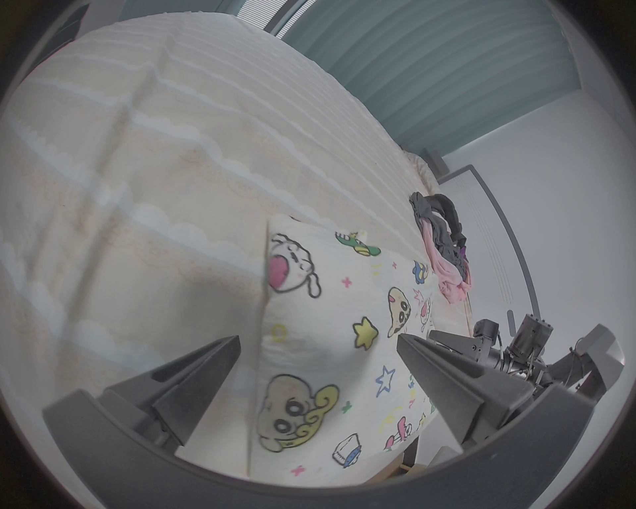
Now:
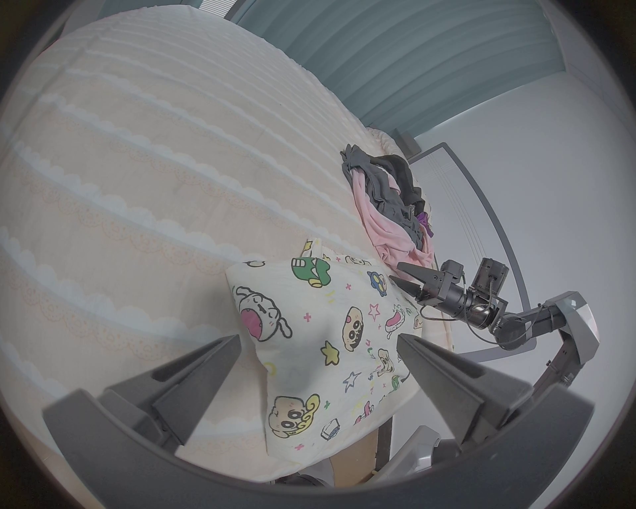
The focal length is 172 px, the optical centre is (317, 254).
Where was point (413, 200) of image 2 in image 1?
[458, 237]
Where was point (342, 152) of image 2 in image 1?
[410, 200]
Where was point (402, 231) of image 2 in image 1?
[455, 269]
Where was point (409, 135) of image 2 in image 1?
[437, 154]
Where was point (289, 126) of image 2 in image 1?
[389, 189]
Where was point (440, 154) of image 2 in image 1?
[467, 177]
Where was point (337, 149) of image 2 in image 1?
[407, 198]
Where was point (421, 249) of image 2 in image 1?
[465, 280]
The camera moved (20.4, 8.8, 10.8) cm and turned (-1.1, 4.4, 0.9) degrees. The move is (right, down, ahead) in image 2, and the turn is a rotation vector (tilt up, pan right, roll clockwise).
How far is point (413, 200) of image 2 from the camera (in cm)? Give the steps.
Match in image 1: (458, 237)
Lens distortion: too large to triangulate
Depth by eye ≈ 49.7 cm
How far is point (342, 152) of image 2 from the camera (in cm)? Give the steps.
Match in image 1: (410, 200)
Lens distortion: too large to triangulate
Depth by eye ≈ 44.3 cm
